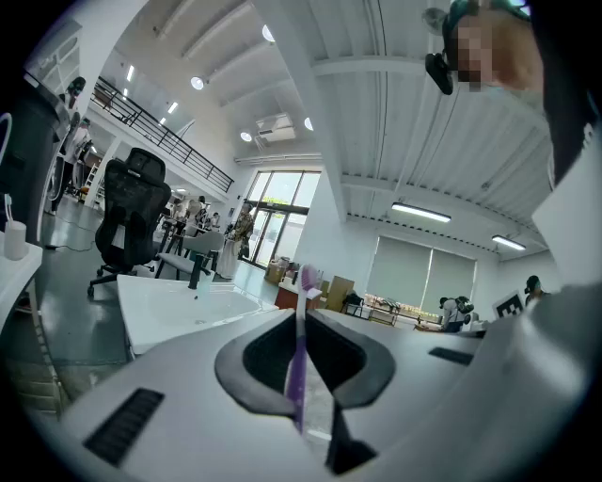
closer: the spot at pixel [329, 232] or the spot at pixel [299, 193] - The spot at pixel [329, 232]
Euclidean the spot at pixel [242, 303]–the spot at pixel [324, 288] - 11 ft
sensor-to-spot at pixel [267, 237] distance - 17 ft
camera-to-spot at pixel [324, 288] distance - 13 ft
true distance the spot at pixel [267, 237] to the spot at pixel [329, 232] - 8 ft
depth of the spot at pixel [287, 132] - 14 ft
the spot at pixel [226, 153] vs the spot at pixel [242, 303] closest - The spot at pixel [242, 303]
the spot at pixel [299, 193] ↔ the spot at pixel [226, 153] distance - 13 ft
